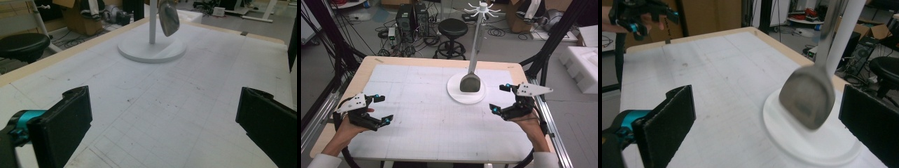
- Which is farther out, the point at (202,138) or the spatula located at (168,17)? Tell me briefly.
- The spatula located at (168,17) is further away.
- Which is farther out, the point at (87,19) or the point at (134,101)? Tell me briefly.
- The point at (87,19) is further away.
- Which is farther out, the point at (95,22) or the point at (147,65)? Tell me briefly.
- The point at (95,22) is further away.
